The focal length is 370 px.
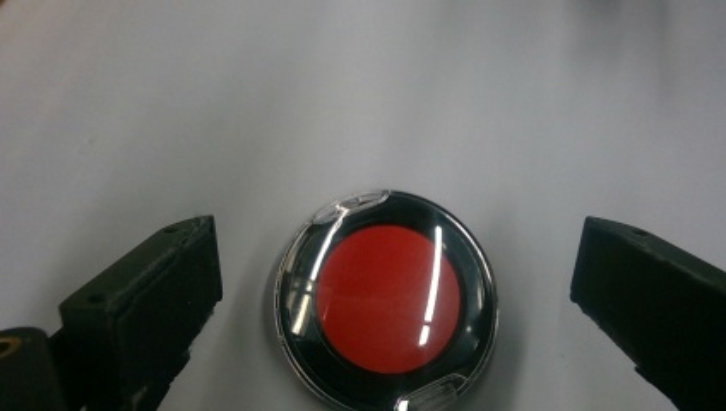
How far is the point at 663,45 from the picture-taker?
157mm

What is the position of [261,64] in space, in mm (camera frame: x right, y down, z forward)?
(-39, -54, 142)

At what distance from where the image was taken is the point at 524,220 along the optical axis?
12.5 cm

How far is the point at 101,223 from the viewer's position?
0.378ft

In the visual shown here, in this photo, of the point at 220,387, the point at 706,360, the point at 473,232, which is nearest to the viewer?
the point at 706,360

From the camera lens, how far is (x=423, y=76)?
0.473ft

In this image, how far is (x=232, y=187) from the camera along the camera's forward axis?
0.403 feet

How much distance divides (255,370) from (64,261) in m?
0.067

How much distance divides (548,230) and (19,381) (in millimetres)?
132

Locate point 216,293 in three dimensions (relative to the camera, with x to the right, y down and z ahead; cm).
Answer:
(-3.4, 2.0, 8.6)

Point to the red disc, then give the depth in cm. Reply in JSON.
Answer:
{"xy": [387, 298], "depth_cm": 10.4}

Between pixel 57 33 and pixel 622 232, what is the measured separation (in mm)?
198

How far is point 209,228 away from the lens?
8.4 cm

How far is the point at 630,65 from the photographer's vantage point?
0.500ft

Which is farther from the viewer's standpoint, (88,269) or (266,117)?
(266,117)

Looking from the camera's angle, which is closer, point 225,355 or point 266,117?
point 225,355

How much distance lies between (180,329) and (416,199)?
0.071m

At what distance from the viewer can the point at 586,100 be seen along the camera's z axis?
0.145 m
